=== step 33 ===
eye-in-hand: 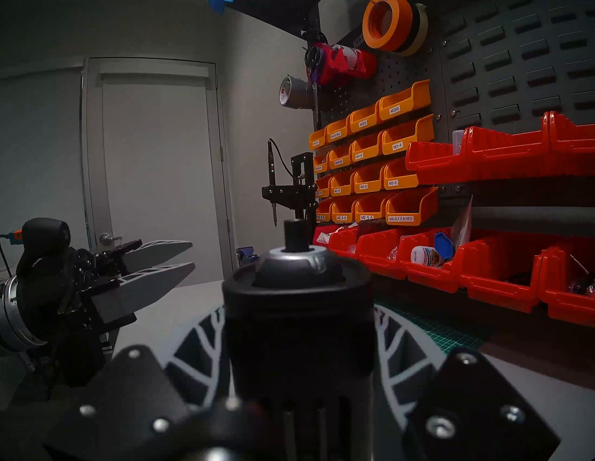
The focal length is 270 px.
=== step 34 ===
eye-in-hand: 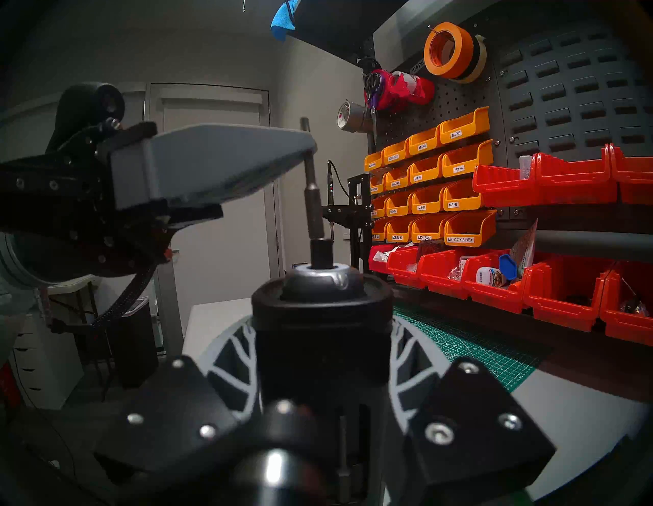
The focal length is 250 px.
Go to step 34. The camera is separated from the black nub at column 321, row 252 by 102 millimetres.
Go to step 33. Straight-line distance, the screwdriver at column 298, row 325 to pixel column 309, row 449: 51 millimetres.
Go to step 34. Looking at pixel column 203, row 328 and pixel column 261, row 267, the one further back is pixel column 261, row 267.
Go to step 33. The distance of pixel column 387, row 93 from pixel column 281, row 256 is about 675 millimetres.
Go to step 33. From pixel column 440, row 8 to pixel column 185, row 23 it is 2441 millimetres.
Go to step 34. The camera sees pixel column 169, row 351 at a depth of 2044 millimetres.
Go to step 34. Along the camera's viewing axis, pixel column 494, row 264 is 417 millimetres out.
